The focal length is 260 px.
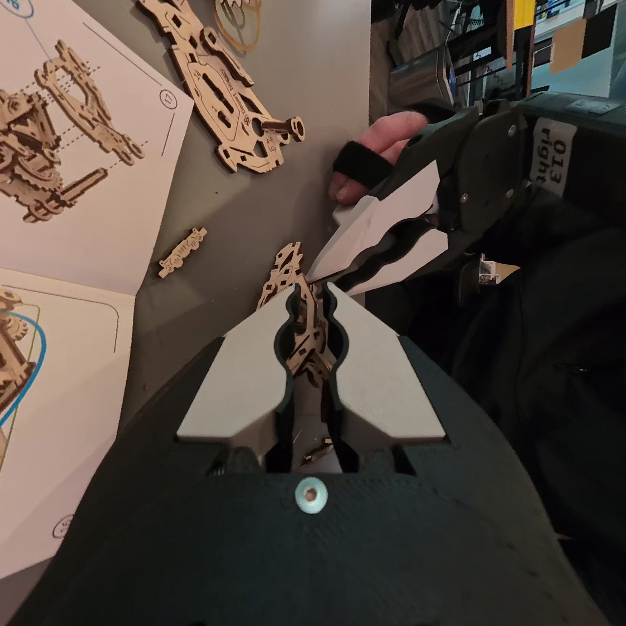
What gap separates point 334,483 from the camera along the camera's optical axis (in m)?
0.051

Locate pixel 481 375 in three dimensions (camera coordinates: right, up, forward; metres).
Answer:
(0.200, -0.074, 0.312)

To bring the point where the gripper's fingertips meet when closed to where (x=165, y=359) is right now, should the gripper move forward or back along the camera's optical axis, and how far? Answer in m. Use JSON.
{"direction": "back", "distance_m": 0.030}

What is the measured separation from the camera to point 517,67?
286.8cm

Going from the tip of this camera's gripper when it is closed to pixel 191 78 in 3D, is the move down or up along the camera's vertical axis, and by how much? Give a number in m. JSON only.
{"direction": "up", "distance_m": 0.092}

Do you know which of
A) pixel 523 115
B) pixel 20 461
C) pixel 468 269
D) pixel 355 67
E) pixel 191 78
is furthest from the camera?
pixel 468 269

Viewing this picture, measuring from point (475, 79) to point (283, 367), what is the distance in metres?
4.863

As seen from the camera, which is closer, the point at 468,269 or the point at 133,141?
the point at 133,141

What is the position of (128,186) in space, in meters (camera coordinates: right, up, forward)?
(-0.070, 0.048, 0.099)

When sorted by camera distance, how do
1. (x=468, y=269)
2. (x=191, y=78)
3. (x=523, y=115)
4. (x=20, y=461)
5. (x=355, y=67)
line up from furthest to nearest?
1. (x=468, y=269)
2. (x=355, y=67)
3. (x=523, y=115)
4. (x=191, y=78)
5. (x=20, y=461)

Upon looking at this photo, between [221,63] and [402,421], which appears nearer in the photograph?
[402,421]

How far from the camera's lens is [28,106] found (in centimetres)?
7.8

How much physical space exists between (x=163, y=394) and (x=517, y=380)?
13.56 inches

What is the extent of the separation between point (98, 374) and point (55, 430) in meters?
0.019

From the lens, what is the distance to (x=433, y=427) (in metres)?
0.065

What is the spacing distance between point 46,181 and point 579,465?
416mm

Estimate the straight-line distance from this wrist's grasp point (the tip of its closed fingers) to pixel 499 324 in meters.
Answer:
0.291

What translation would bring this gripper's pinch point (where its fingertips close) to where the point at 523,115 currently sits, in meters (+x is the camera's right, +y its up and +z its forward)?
(0.125, 0.102, 0.004)

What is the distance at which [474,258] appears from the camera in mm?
387

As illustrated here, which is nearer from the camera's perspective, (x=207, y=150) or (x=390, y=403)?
(x=390, y=403)

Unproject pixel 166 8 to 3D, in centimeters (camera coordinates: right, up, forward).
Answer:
(-6.1, 12.7, 11.0)

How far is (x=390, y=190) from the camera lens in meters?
0.150

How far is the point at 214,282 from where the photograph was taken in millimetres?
140

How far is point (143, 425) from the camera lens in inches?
2.56

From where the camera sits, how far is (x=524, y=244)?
0.340 m

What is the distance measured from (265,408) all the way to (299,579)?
0.035 metres

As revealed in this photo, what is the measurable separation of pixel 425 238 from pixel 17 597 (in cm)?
24.5
